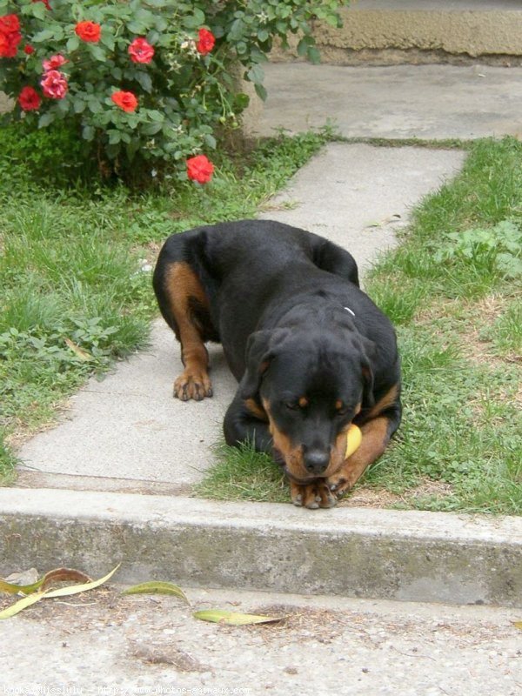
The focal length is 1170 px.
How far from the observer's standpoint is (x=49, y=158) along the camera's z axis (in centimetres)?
751

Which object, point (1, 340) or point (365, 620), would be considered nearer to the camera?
point (365, 620)

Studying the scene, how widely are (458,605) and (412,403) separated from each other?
113cm

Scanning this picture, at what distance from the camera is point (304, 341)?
403 cm

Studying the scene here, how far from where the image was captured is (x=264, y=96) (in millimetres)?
7660

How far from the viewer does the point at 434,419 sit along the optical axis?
466 cm

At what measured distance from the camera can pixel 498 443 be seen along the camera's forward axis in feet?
14.5

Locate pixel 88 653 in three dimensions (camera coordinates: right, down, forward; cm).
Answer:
(-54, 95, 362)

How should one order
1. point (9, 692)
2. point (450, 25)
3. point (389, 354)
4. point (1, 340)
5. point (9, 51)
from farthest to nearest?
point (450, 25), point (9, 51), point (1, 340), point (389, 354), point (9, 692)

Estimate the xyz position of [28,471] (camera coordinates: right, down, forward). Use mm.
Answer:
(-889, 474, 4457)

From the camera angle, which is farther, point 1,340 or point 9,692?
point 1,340

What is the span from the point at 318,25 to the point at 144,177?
392 centimetres

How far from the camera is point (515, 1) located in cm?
1070

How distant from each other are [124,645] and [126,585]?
0.41 metres

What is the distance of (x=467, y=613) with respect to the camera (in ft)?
12.6

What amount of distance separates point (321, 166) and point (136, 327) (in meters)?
2.79

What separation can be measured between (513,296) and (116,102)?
2.55m

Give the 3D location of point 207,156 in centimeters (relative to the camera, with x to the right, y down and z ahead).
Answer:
(-36, -130, 791)

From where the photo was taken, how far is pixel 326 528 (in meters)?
3.91

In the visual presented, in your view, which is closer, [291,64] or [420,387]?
[420,387]

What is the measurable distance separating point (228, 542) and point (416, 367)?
1484mm

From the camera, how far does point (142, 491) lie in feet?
14.1

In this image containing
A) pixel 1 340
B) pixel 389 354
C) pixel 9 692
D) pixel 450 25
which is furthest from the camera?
pixel 450 25
